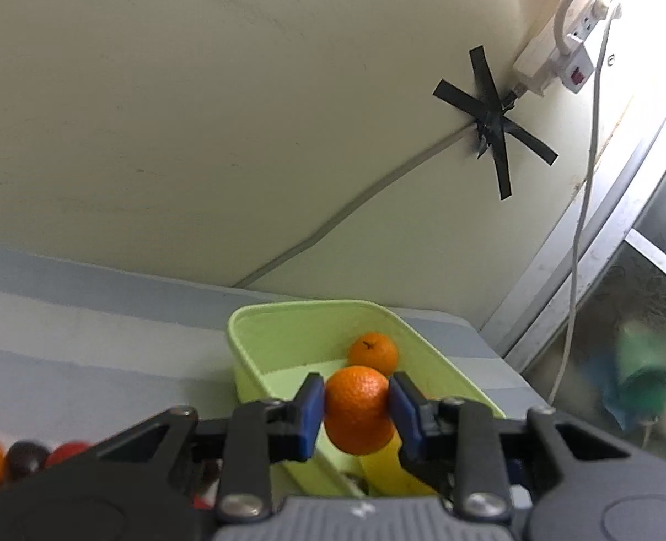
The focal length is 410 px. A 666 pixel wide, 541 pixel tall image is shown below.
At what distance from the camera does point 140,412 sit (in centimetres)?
20.9

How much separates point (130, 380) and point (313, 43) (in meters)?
0.274

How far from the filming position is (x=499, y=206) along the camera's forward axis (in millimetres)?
488

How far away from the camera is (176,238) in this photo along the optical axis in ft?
1.105

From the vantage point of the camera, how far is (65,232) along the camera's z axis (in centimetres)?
28.4

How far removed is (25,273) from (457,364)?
439 mm

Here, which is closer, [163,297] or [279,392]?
[279,392]

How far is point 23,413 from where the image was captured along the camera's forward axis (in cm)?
16.2

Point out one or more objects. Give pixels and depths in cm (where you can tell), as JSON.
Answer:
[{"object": "smaller orange", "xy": [374, 352], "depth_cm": 31.6}, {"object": "dark plum", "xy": [26, 457]}, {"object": "green basket", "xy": [265, 344], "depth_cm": 28.2}, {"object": "striped tabletop", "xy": [50, 350], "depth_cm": 20.9}, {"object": "red fruit", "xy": [68, 453]}]

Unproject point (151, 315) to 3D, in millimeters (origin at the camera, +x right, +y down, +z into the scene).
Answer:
(-139, 33, 291)

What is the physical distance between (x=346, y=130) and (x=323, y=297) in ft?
0.613

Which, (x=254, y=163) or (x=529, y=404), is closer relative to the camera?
(x=254, y=163)

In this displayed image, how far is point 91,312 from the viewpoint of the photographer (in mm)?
259

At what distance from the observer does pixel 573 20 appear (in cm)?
30.3

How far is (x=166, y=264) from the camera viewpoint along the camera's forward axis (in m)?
0.346

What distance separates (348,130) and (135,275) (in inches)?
8.80

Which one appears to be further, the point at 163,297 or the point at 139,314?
the point at 163,297

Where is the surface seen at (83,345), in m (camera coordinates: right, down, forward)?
(-0.163, 0.047, 0.228)
